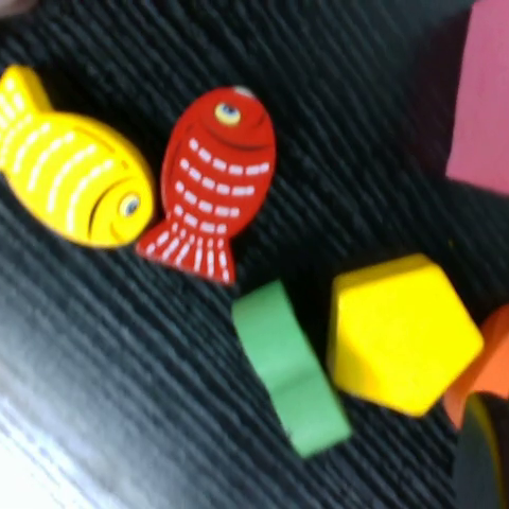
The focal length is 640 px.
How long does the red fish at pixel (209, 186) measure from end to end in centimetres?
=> 4.1
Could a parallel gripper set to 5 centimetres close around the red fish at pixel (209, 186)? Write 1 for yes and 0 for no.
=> 1
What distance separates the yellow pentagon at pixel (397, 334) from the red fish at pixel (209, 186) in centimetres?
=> 5.3
